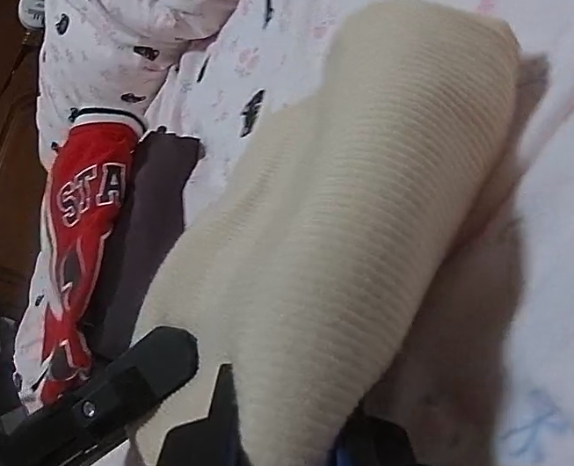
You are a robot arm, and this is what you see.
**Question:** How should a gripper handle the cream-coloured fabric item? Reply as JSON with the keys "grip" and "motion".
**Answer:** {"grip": "gentle but secure pinch", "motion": "slow and smooth, without tugging"}

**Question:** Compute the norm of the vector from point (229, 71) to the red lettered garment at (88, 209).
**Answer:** 0.173 m.

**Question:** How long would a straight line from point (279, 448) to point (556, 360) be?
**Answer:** 0.057 m.

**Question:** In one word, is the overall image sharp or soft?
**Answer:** Soft

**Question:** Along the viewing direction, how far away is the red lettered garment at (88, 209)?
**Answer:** 0.401 m.

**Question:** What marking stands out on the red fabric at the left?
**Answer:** It has large white lettering on it.

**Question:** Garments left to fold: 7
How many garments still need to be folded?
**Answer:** There are 7 garments left to fold.

